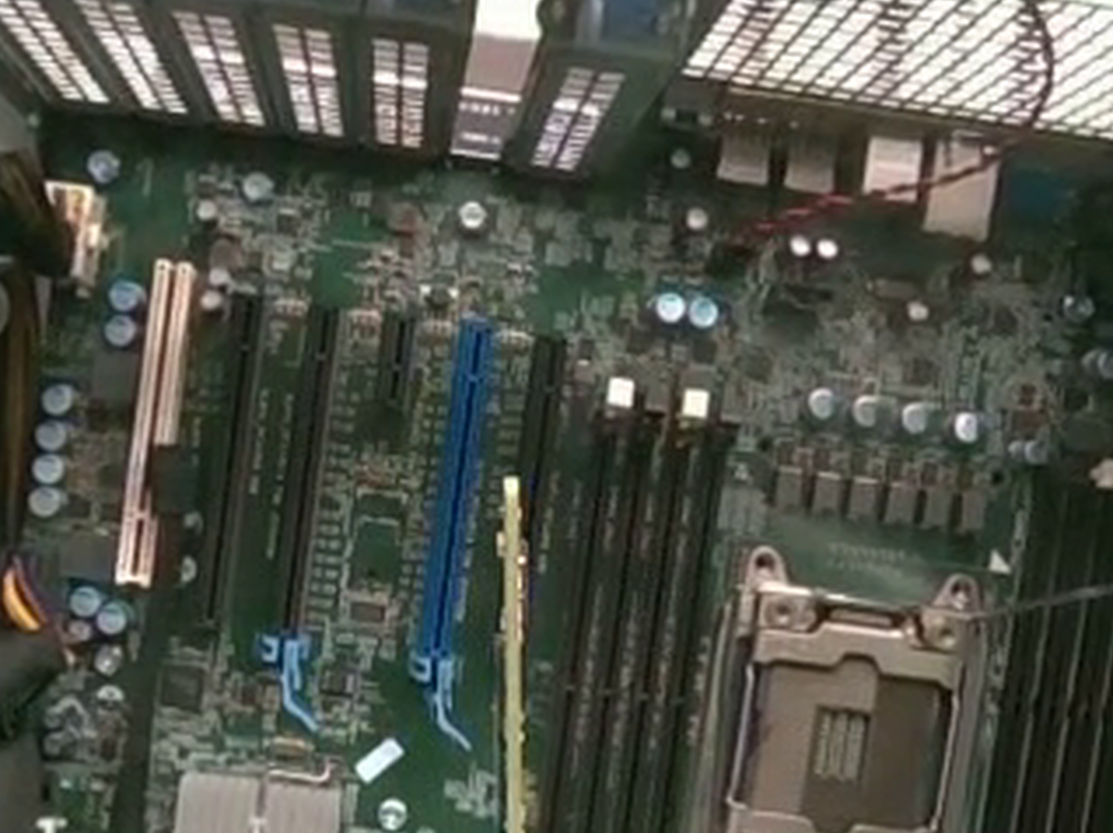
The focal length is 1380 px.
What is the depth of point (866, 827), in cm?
38.4
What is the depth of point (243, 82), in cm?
32.4
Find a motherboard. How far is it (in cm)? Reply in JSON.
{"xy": [768, 463], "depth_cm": 38.1}
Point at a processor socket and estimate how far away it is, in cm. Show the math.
Position in the image: (845, 708)
Endpoints: (708, 726), (968, 759)
Span in the image = sqrt((968 - 708)**2 + (759 - 726)**2) = 262 px
True span ~ 7.4 cm
Depth = focal length * true span / span in the image = 1380 * 7.4 / 262 = 39.0 cm
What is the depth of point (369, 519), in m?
0.378
